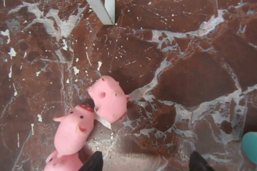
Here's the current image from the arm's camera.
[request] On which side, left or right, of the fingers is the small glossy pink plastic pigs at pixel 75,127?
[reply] Left
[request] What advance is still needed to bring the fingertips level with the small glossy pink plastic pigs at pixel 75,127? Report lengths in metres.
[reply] 0.031 metres
